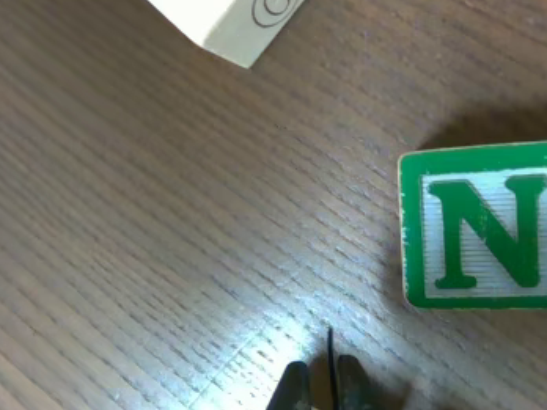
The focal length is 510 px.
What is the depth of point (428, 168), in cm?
9.0
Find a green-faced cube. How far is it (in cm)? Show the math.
Position in the image: (488, 194)
Edges: (486, 146), (490, 306)
Apparent size = sqrt((490 - 486)**2 + (306 - 146)**2) = 160 px
Physical size ~ 2.8 cm
Distance = focal length * physical size / apparent size = 510 * 2.8 / 160 = 8.9 cm
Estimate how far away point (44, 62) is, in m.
0.141
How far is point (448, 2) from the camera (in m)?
0.115
